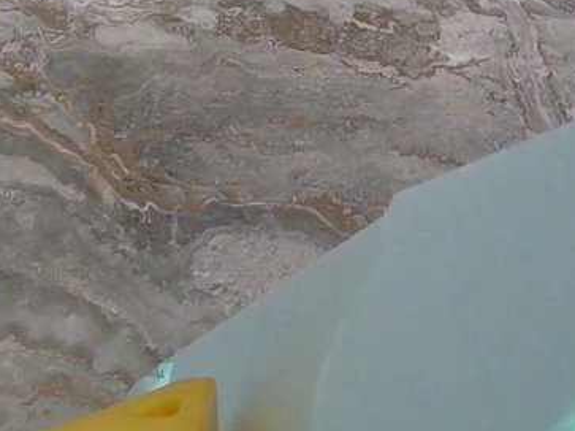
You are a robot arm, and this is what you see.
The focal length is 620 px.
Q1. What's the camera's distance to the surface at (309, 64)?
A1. 28.1 centimetres

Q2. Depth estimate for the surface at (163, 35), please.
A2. 25.9 centimetres

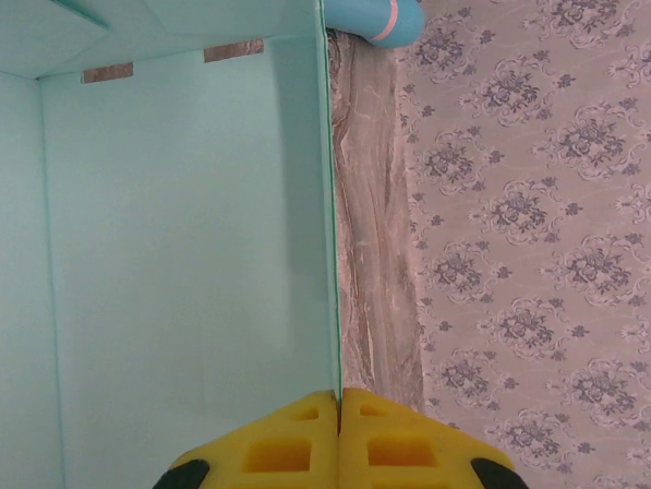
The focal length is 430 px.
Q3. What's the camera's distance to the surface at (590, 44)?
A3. 36.7 centimetres

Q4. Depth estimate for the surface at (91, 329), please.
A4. 14.5 centimetres

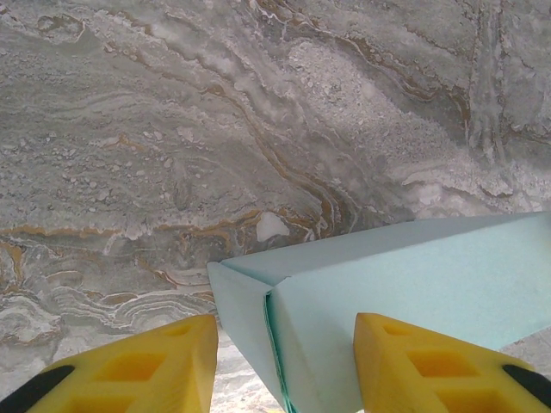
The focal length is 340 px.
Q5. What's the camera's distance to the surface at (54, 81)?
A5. 17.8 centimetres

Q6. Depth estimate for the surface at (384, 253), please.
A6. 11.8 centimetres

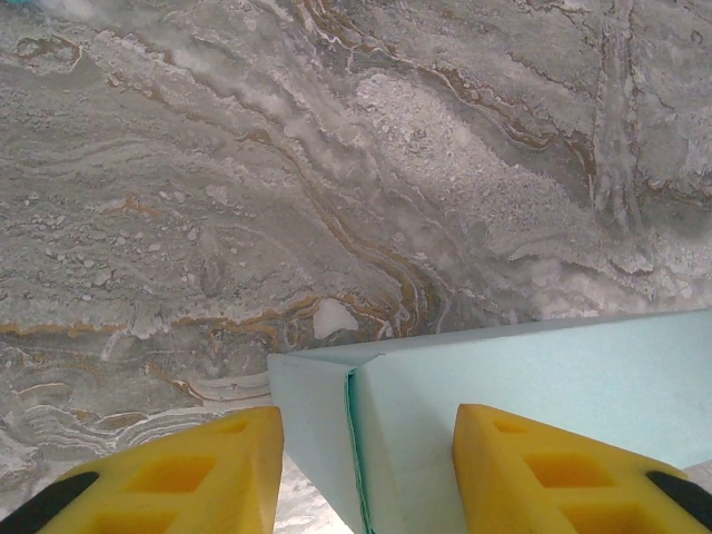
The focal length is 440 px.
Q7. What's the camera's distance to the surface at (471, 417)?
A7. 8.2 centimetres

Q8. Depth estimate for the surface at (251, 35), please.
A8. 20.7 centimetres

